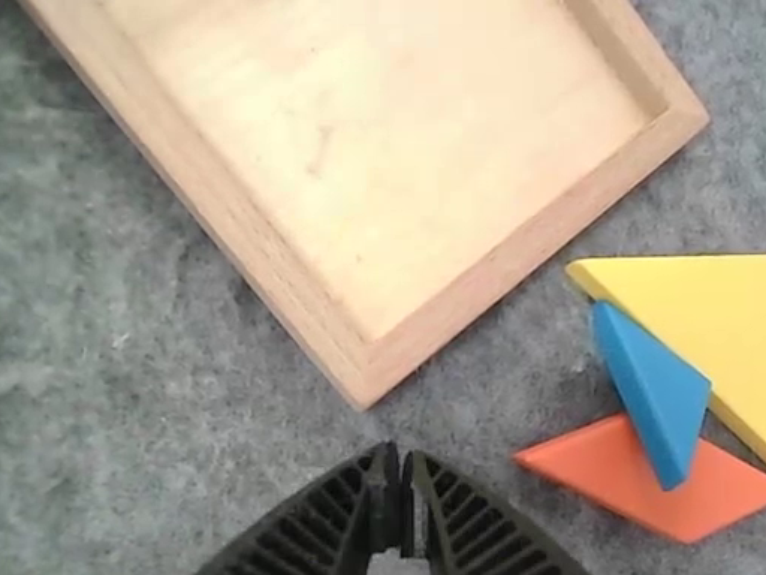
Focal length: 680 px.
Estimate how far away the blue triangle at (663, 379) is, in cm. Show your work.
Actual size ~ 1.9 cm
Opposite edges: (621, 400), (693, 366)
Size in pixels = sqrt((693 - 621)**2 + (400 - 366)**2) = 80 px
Depth = focal length * actual size / size in pixels = 680 * 1.9 / 80 = 16.1 cm
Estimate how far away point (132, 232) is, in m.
0.144
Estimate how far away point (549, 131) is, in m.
0.174
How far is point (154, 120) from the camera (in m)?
0.141
